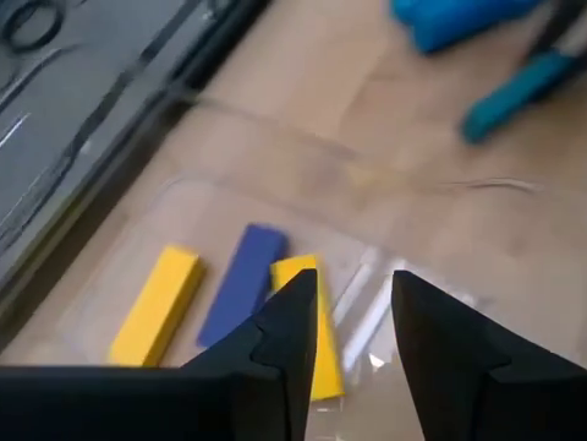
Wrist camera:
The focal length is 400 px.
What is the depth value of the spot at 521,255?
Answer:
~0.211 meters
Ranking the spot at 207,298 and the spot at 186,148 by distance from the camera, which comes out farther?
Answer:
The spot at 186,148
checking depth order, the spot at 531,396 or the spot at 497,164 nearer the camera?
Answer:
The spot at 531,396
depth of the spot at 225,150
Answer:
~0.286 meters
